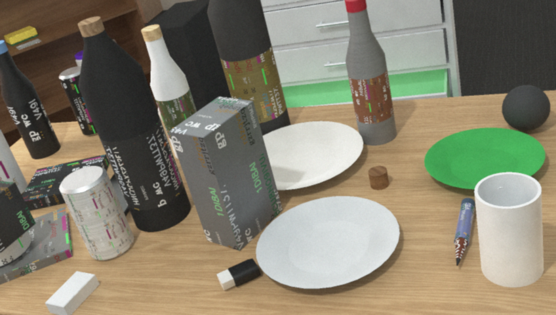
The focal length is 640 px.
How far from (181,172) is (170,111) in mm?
103

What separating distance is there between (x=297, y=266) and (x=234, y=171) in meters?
0.144

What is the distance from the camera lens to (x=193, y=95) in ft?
8.333

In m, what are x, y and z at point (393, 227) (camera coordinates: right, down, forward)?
(0.144, 0.087, 0.806)

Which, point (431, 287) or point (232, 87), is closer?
point (431, 287)

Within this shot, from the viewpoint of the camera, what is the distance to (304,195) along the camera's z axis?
94.1cm

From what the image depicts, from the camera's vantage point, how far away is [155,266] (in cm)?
87.4

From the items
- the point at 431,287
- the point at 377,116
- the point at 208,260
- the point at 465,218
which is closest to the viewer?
the point at 431,287

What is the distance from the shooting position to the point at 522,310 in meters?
0.665

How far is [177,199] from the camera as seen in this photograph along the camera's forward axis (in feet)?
3.091

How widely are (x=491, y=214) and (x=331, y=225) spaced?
249mm

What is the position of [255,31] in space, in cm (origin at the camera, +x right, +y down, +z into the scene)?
(-3.6, -19.9, 101.8)

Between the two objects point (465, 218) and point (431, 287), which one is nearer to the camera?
point (431, 287)

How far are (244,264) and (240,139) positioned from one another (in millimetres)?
158

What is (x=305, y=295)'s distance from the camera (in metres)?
0.758

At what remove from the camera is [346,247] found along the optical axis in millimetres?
810

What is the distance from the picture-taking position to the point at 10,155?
1.123m
